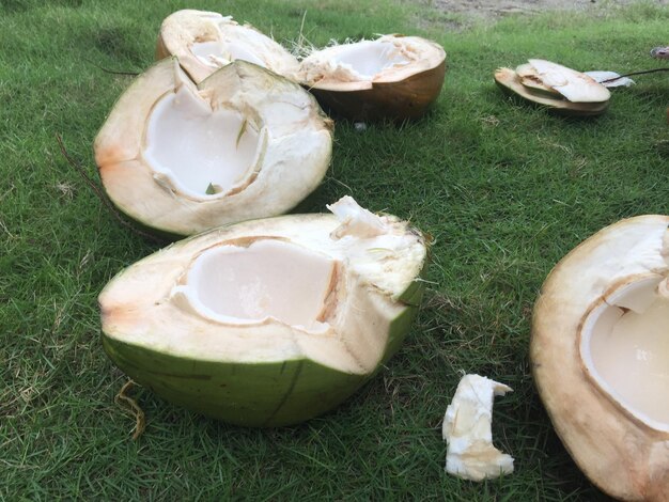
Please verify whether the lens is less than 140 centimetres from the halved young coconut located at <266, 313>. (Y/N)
Y
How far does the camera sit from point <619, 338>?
65.3 centimetres from the camera.
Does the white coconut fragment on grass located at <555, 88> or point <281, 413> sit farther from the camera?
My answer is the white coconut fragment on grass located at <555, 88>.
